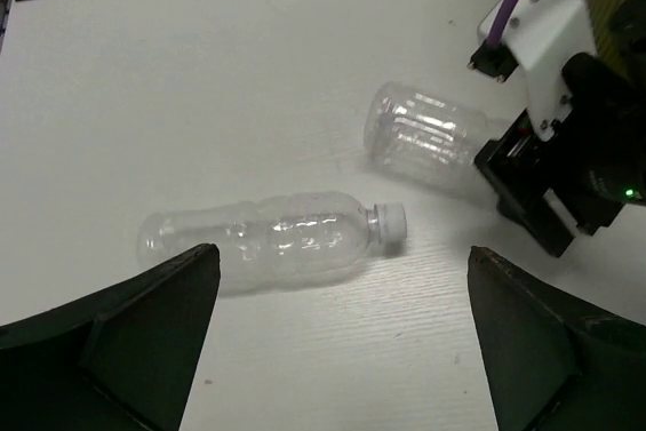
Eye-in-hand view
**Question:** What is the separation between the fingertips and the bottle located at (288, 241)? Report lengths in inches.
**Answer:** ~10.0 in.

